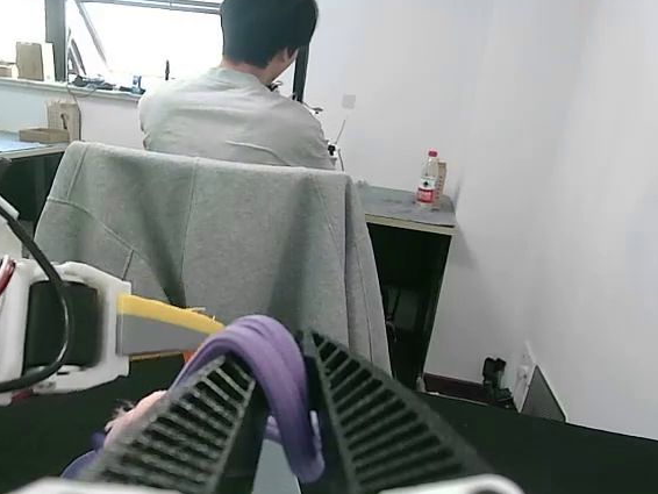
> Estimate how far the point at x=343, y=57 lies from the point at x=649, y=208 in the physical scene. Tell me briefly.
The distance of the point at x=649, y=208 from the point at x=343, y=57 is about 1.32 m.
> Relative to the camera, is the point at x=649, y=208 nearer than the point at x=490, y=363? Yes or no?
yes
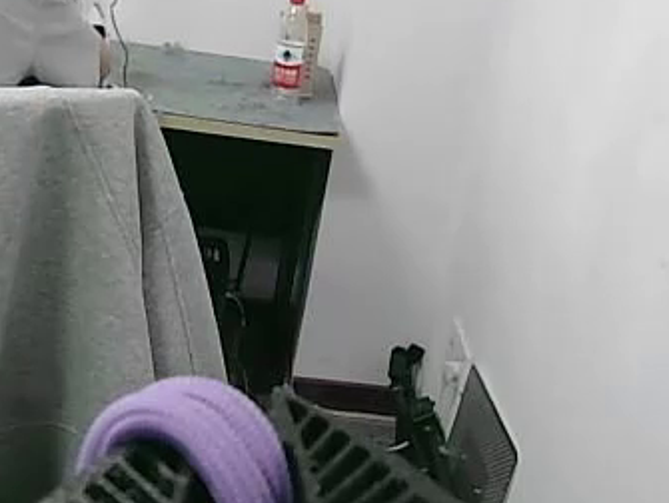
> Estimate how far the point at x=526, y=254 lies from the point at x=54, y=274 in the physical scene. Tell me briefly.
The distance of the point at x=54, y=274 from the point at x=526, y=254 is about 0.82 m.
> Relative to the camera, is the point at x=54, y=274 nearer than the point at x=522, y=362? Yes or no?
yes
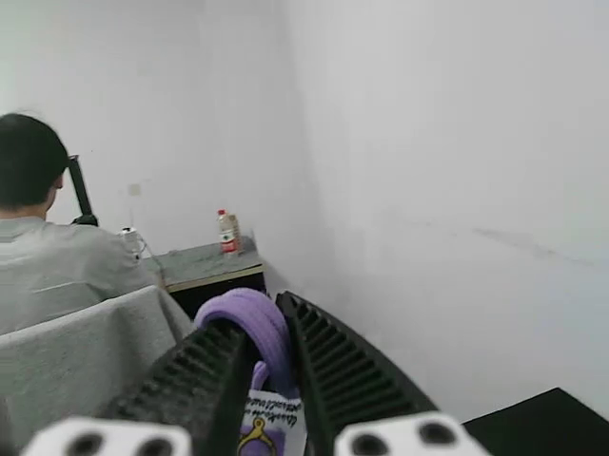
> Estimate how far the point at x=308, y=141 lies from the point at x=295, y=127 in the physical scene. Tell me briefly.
The distance of the point at x=295, y=127 from the point at x=308, y=141 is about 0.12 m.
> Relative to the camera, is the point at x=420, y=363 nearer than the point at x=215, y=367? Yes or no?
no
